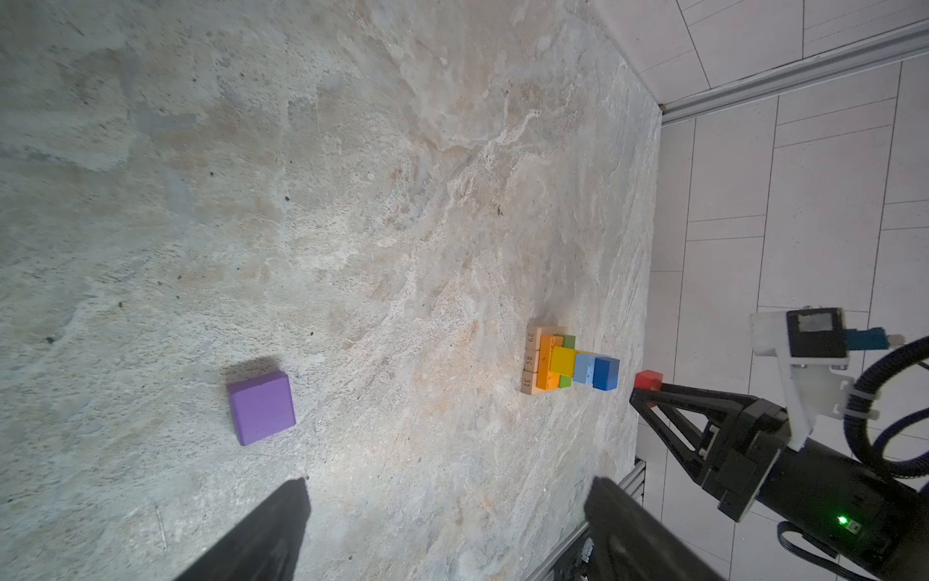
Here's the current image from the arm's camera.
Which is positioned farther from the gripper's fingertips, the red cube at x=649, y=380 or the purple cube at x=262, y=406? the red cube
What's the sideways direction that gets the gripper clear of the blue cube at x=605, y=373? left
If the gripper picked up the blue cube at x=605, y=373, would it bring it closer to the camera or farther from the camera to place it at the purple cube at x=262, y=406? closer
